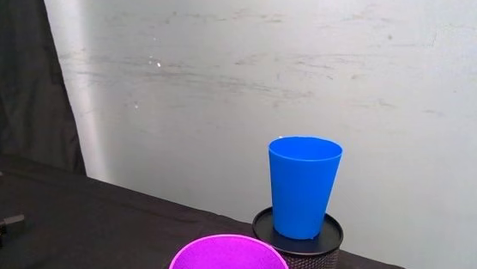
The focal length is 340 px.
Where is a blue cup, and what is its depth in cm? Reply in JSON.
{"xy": [304, 162], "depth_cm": 27.0}
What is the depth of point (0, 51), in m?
0.784
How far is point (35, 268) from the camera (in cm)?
42.5
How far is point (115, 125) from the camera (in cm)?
99.9
